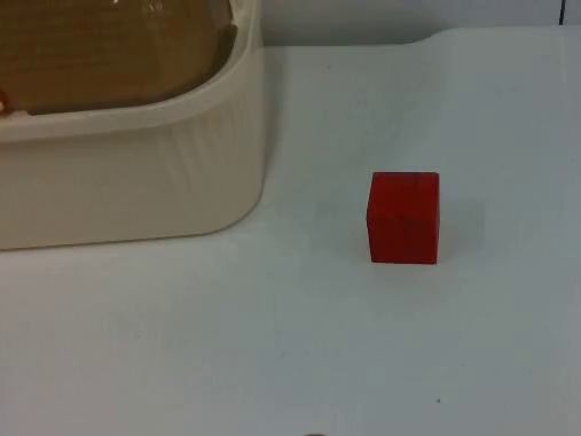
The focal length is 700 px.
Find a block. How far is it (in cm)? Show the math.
Pixel: (405, 216)
Edges: (403, 172), (403, 263)
Span in pixels = 263 - 172 = 91 px
Real span ≈ 6.5 cm
Distance = focal length · real span / span in pixels = 700 · 6.5 / 91 = 50.0 cm
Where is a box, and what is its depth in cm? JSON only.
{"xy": [133, 160], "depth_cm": 48.4}
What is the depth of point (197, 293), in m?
0.514
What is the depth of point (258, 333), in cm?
48.4
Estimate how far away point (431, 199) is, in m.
0.483
